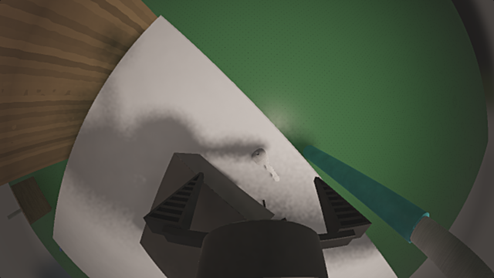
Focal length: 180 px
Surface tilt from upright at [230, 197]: 0°
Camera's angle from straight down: 10°
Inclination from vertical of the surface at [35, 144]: 0°
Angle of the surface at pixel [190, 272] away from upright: 60°
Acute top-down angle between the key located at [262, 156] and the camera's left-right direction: 53°
